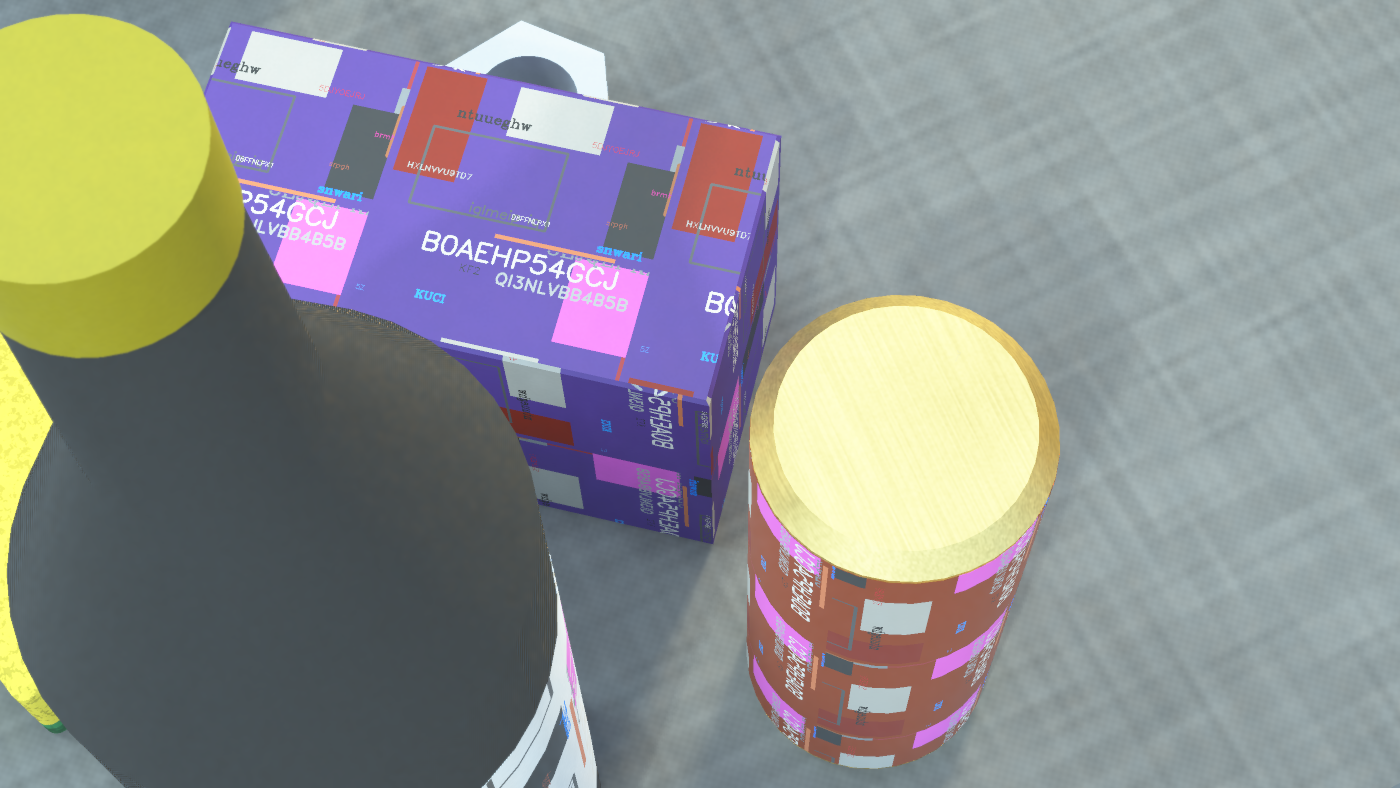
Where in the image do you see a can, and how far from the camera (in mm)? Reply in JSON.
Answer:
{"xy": [890, 522], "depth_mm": 386}

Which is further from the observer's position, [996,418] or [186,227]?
[996,418]

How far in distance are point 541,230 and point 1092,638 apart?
0.16m

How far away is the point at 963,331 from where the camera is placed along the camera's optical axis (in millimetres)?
400

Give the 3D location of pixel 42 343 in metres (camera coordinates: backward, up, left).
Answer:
(-0.233, 0.005, 0.066)

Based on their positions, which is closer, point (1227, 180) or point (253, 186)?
point (253, 186)

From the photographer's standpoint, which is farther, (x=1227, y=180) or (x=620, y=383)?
(x=1227, y=180)

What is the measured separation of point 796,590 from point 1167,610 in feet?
0.45

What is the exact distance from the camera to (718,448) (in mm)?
490

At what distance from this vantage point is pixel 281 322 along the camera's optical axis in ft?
0.86

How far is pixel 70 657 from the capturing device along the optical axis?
0.31 m

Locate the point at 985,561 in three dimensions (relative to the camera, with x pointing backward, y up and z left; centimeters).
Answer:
(-38.8, -2.8, -4.8)

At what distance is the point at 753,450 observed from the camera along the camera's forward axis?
1.298ft

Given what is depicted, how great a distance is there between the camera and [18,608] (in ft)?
1.06

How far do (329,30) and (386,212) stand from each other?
0.13m

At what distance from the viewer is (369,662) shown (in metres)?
0.30

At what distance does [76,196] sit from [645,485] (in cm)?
28.6

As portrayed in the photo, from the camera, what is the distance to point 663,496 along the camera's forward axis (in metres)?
0.51
